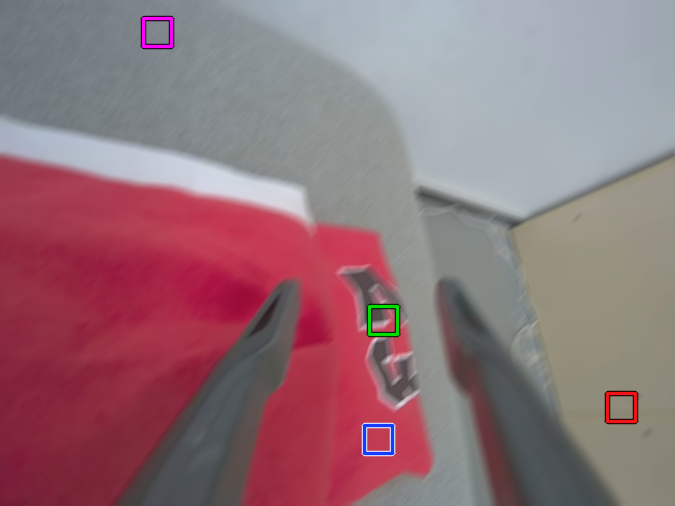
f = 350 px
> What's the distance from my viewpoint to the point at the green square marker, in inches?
Around 8.9 inches
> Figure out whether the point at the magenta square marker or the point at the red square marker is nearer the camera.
The point at the magenta square marker
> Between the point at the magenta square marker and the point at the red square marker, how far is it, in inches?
Around 37.3 inches
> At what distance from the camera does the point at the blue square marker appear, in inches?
Around 7.4 inches
